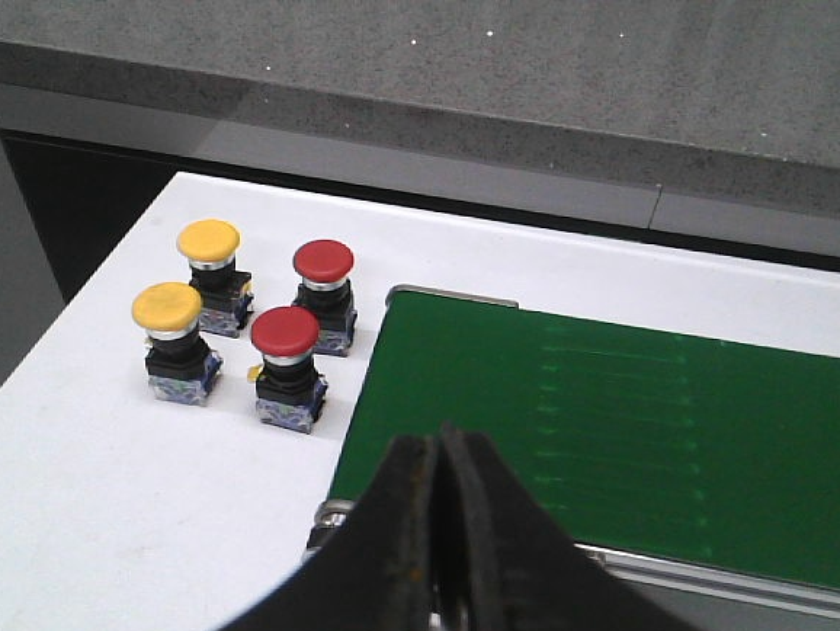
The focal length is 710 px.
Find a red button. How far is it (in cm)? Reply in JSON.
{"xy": [324, 260], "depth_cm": 44.6}
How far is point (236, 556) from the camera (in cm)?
38.4
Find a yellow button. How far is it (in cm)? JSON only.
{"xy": [166, 306], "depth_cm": 40.7}
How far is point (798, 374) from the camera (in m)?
0.41
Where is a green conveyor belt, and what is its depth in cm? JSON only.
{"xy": [744, 458], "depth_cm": 36.4}
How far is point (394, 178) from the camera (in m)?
0.61
